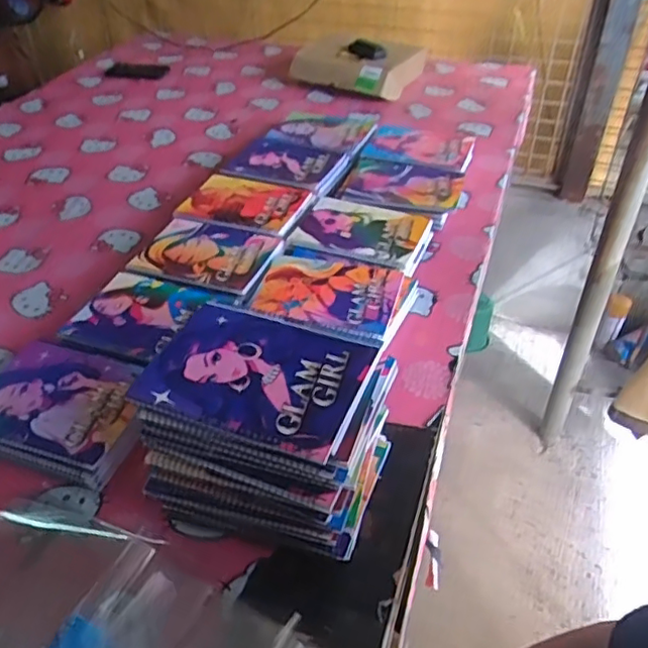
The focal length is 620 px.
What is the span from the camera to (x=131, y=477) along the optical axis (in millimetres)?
697

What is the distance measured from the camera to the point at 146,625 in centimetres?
59.2

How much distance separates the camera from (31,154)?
55.07 inches

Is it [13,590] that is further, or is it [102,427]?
[102,427]

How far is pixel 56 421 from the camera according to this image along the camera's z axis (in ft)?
2.346

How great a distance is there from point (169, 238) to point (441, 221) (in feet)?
1.530

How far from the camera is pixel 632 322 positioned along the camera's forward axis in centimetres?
238.5

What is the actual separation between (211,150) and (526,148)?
3.962ft

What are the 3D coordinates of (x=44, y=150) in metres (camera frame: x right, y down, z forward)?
(-0.633, -0.393, 1.407)

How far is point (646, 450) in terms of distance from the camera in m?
1.931

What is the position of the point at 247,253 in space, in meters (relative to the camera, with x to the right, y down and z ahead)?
(-0.121, -0.111, 0.984)

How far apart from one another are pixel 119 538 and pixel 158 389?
0.178m

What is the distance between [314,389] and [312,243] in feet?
1.549

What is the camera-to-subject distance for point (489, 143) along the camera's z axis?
1.453 meters

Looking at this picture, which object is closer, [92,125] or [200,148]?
[200,148]

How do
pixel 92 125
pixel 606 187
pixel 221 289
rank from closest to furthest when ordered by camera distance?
pixel 221 289, pixel 92 125, pixel 606 187

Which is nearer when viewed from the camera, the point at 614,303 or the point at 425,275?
the point at 425,275

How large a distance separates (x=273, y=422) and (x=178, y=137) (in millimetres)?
1086

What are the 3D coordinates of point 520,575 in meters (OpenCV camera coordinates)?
(0.493, 0.633, 1.560)

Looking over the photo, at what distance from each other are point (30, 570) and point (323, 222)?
26.42 inches

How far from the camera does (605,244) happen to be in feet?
4.955

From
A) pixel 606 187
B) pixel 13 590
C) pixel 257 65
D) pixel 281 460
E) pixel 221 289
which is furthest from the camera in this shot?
pixel 606 187

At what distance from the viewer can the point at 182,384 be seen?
57.1 centimetres
